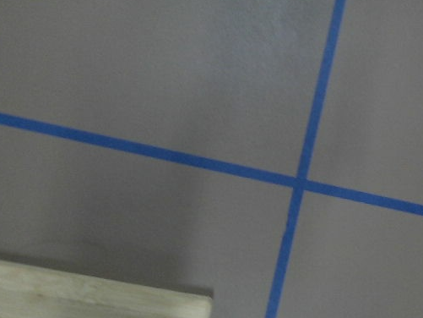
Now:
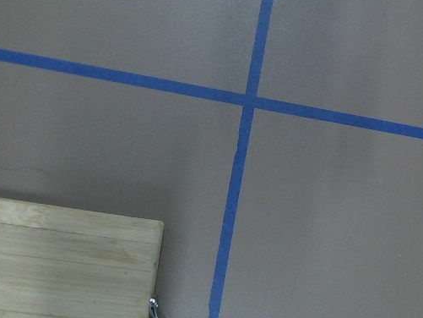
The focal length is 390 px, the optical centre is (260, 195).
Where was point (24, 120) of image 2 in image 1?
[83, 193]
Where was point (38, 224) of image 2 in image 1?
[94, 300]
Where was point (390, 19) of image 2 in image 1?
out of view
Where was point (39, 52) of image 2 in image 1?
[100, 128]
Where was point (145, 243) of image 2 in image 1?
out of view
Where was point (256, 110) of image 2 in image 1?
[305, 192]
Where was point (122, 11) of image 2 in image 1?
[182, 92]
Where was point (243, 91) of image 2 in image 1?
[294, 174]
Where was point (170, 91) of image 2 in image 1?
[224, 171]
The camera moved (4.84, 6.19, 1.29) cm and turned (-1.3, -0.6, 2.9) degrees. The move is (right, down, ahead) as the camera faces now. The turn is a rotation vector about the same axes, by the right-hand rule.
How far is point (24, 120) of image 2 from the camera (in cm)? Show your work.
In image 1: (83, 193)
Lens distortion: small
Without the rotation = (83, 193) rotated by (1.3, 0.6, -2.9) degrees = (88, 193)
Shift in y = 193 - 120 = 73 px
Pixels from centre = 193 - 195 = -2 px
Depth = (focal length * move down - pixels from centre * move ahead) / shift = (390 * 6.19 - (-2) * 1.29) / 73 = (2414.1 - (-2.58)) / 73 = 2416.68 / 73 = 33.1 cm
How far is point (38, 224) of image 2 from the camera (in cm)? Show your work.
In image 1: (94, 300)
Lens distortion: small
Without the rotation = (94, 300) rotated by (1.3, 0.6, -2.9) degrees = (105, 298)
Shift in y = 298 - 224 = 74 px
Pixels from centre = 298 - 195 = 103 px
Depth = (focal length * move down - pixels from centre * move ahead) / shift = (390 * 6.19 - 103 * 1.29) / 74 = (2414.1 - 132.87) / 74 = 2281.23 / 74 = 30.8 cm
